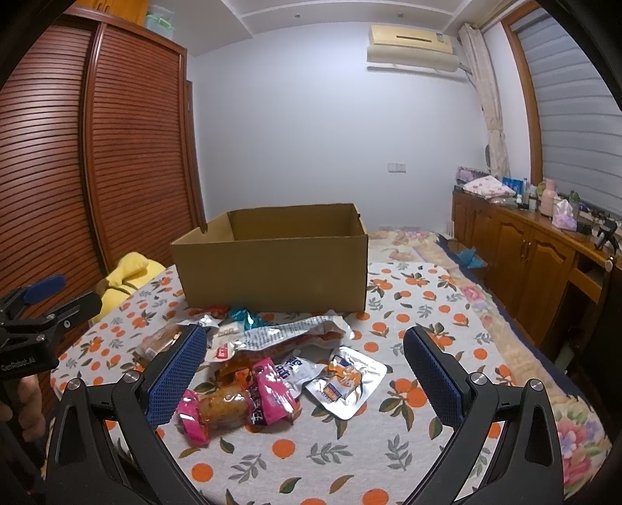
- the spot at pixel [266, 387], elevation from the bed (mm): 28
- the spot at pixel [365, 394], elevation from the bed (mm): 0
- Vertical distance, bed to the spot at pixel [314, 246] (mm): 109
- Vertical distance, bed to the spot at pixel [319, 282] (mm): 54
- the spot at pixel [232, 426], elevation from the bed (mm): 0
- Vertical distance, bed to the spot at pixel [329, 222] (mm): 79
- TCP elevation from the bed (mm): 136
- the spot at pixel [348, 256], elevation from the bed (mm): 94
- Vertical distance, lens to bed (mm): 220
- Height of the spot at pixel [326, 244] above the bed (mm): 112
